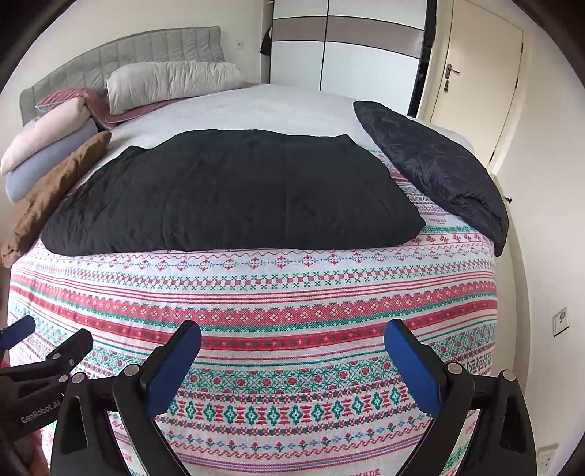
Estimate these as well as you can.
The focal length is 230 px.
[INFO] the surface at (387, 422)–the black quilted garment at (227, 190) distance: 293 millimetres
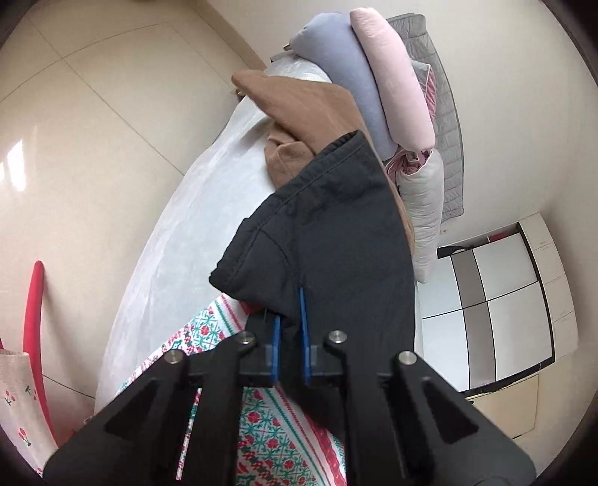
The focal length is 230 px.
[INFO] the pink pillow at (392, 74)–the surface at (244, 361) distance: 797 millimetres
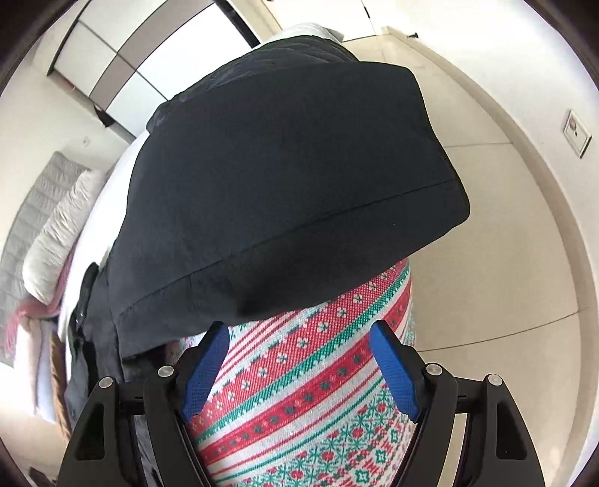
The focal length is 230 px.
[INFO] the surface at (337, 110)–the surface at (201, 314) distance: 159 millimetres
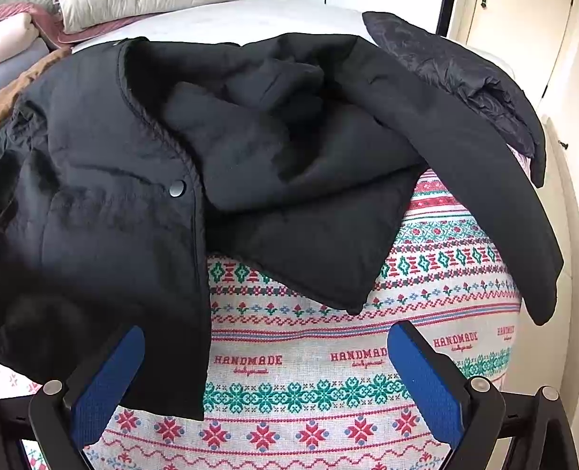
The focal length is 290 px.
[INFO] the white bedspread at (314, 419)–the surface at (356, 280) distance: 99 millimetres
